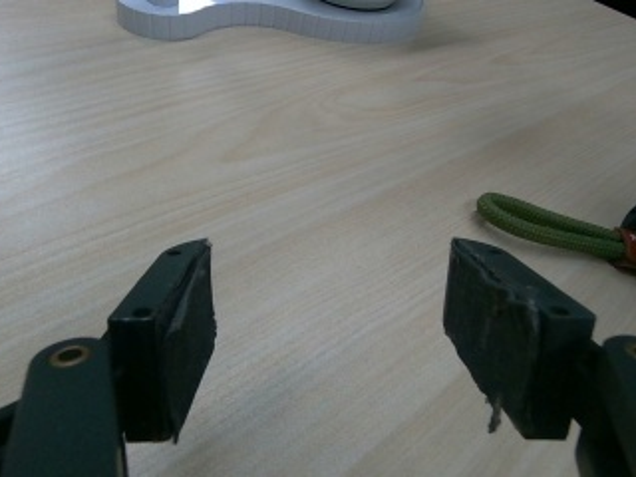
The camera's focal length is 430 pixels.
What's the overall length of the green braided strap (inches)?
around 2.6 inches
